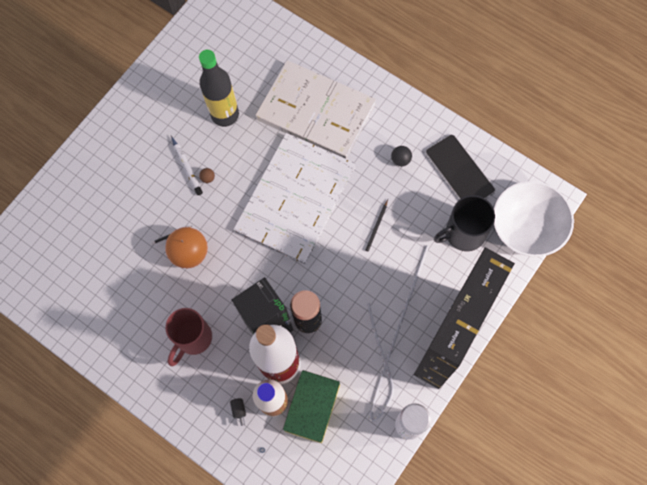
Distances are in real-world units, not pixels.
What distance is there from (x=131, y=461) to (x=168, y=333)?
3.357 feet

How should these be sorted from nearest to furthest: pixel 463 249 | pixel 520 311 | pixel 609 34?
pixel 463 249 < pixel 520 311 < pixel 609 34

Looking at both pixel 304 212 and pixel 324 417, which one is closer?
pixel 324 417

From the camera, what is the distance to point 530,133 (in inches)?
102.48

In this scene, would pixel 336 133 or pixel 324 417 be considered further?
pixel 336 133

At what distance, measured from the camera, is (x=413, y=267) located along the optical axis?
158.0 cm

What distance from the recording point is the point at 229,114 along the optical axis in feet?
5.364

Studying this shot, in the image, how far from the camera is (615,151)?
8.456 ft

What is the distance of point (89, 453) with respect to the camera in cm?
234.1

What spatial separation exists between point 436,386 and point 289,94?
0.661m

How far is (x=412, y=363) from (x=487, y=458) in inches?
36.39

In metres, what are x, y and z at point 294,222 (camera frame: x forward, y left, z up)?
(1.597, 0.057, 0.039)

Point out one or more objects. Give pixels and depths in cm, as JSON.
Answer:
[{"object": "can", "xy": [306, 311], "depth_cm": 142.2}, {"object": "book", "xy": [294, 198], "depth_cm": 161.2}]

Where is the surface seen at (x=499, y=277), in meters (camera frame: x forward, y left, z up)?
(1.271, -0.276, -0.055)

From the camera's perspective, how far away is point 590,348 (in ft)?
7.853

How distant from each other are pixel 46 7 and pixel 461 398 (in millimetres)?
1900

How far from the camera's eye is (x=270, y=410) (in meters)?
1.398

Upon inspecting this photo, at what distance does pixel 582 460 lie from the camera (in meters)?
2.300
